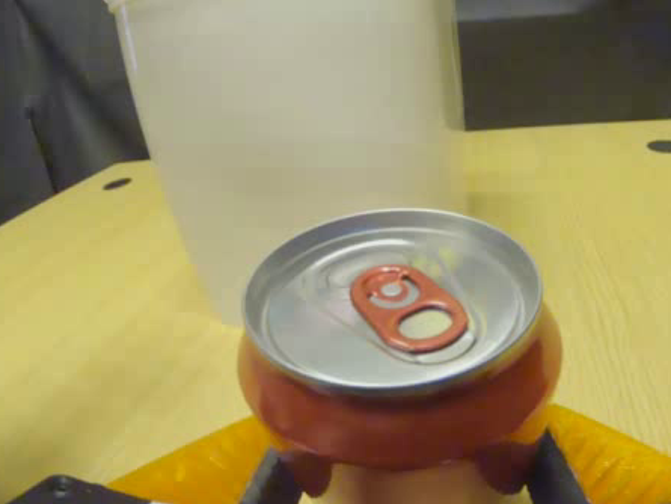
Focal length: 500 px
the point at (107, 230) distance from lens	59 centimetres.
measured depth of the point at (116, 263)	49 centimetres.
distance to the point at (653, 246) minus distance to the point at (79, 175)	-74 centimetres.
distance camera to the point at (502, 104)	66 centimetres.
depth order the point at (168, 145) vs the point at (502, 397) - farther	The point at (168, 145).
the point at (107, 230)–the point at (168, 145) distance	38 centimetres.
